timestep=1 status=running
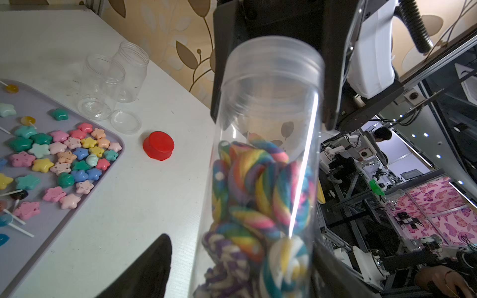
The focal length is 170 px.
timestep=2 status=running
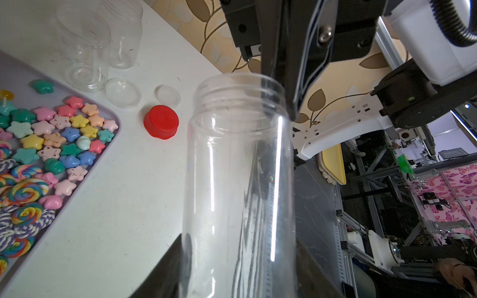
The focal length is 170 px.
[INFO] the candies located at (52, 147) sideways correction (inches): left: 11.2
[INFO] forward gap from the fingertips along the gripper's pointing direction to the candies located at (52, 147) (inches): 6.6
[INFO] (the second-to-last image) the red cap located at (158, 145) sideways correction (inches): left: 7.7
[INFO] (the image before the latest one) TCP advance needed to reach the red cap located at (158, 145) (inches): 12.1
